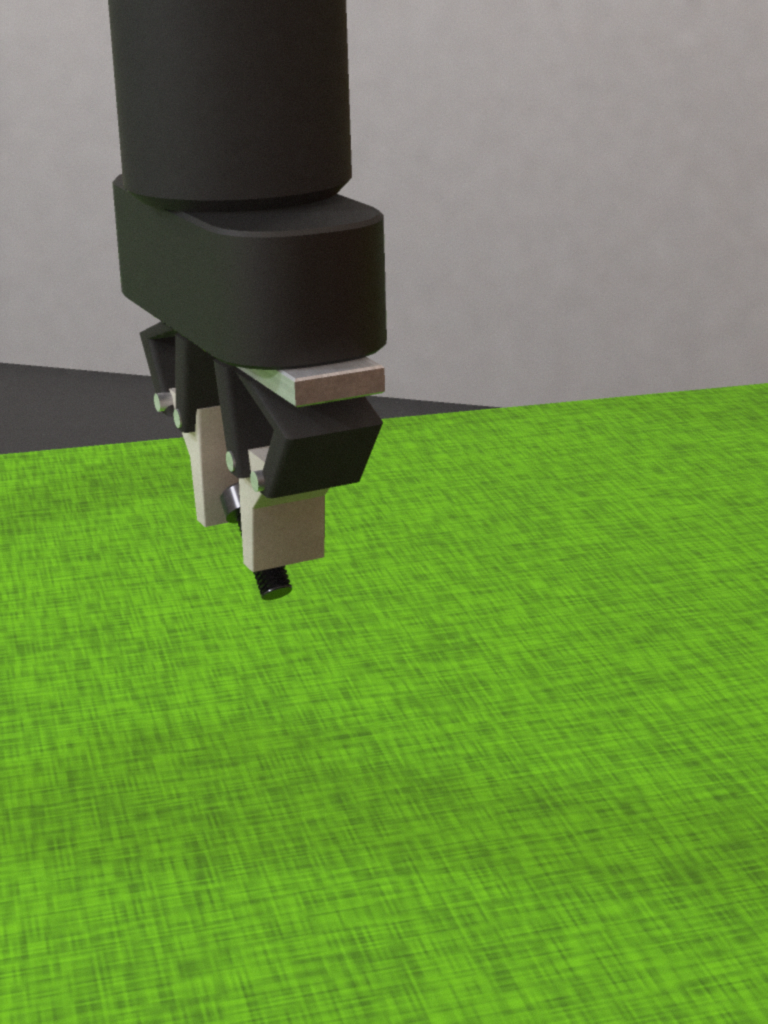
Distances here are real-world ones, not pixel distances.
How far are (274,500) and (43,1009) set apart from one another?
8.03 inches

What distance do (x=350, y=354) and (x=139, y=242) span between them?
0.068 metres

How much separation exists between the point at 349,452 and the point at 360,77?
347.6cm

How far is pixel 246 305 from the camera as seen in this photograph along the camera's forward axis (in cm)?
32.8

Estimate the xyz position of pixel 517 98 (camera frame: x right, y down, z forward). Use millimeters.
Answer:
(293, -908, 3603)

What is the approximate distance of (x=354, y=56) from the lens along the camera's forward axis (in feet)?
12.043

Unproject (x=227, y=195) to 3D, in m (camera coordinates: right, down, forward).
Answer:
(-0.032, -0.065, 0.339)

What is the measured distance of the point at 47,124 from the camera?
155.12 inches

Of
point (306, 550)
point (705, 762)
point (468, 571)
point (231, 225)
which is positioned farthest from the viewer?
point (468, 571)

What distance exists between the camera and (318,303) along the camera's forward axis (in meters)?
0.329

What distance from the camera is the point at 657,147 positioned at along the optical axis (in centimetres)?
355.6

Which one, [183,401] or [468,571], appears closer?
[183,401]

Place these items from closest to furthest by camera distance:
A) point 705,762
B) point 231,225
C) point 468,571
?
1. point 231,225
2. point 705,762
3. point 468,571

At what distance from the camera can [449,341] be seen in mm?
3852

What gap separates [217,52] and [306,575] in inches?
18.04

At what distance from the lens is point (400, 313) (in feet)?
12.667

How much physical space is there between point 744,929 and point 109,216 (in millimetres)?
3651

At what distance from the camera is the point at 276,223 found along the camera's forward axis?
0.330 meters

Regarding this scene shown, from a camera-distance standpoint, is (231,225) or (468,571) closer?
(231,225)

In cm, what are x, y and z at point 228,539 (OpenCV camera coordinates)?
(-7.7, 1.4, 81.0)

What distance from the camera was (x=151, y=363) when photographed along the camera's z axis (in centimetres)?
41.0

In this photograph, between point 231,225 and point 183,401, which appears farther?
point 183,401

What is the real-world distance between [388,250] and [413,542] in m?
3.070
